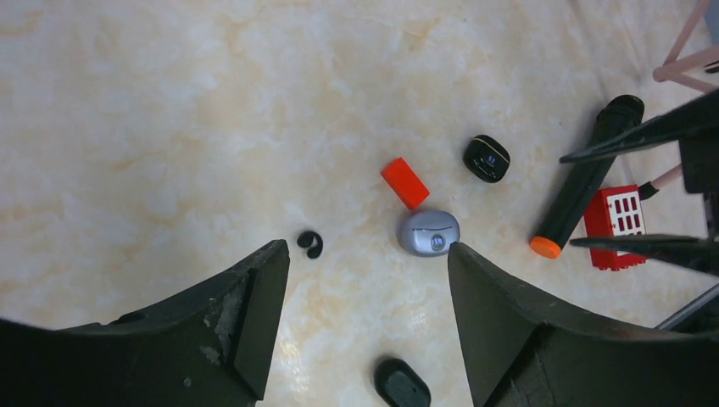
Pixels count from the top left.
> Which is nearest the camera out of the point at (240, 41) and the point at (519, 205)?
the point at (240, 41)
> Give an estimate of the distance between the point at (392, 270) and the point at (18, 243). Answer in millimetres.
roughly 313 mm
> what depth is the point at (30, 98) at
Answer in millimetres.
roughly 288 mm
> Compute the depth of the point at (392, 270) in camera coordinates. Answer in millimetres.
roughly 376 mm
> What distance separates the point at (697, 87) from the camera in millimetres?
roughly 449 mm
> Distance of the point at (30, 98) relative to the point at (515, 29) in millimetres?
roughly 507 mm
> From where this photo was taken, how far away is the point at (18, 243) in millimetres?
roughly 278 mm
